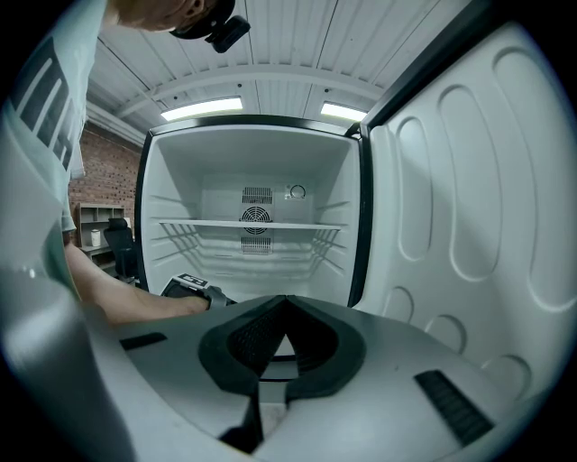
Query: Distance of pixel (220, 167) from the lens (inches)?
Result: The distance from the camera to pixel (220, 167) is 12.1 in.
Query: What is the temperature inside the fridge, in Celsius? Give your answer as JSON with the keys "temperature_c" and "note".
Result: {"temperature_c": null, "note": "The temperature can't be told from the photo."}
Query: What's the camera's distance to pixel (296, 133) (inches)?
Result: The scene depth at pixel (296, 133) is 7.8 in.
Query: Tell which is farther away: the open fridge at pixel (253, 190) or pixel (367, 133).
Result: As for the open fridge at pixel (253, 190) and pixel (367, 133), the farther away is the open fridge at pixel (253, 190).
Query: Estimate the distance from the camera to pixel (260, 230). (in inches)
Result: From the viewpoint of this photo, pixel (260, 230) is 15.6 in away.
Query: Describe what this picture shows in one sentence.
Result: A wide-angle view past a gripper shows an empty white fridge with its door open, with a person's arm reaching in from the left.
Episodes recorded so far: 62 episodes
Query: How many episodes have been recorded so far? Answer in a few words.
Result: 62 episodes
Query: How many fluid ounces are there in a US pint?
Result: There are 16 US fluid ounces in a US pint.
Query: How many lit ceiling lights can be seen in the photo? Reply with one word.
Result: Two
